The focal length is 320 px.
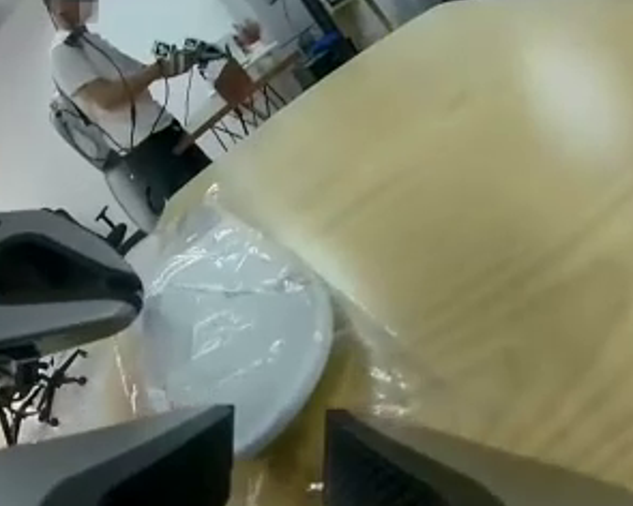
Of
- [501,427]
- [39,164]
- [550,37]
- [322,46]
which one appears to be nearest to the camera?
[501,427]

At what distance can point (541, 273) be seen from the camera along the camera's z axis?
0.11m

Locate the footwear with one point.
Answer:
(224,331)

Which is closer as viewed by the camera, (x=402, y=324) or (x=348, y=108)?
(x=402, y=324)

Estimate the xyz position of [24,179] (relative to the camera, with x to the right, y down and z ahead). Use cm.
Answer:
(-305.4, -79.2, 259.5)

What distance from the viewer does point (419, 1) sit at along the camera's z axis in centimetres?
275.0

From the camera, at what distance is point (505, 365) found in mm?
97

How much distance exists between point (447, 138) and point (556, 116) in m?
0.07

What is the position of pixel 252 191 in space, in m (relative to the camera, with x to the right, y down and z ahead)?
(-0.066, -0.064, 0.328)

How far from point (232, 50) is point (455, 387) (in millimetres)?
2390

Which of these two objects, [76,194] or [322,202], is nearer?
[322,202]

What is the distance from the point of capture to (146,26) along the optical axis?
2.34 m

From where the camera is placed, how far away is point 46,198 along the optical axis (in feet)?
9.08

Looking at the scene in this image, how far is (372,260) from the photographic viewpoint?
0.545 feet

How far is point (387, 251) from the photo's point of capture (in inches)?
6.45

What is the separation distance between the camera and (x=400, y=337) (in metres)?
0.13

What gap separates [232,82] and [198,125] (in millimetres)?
285

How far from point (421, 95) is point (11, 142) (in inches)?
155.67
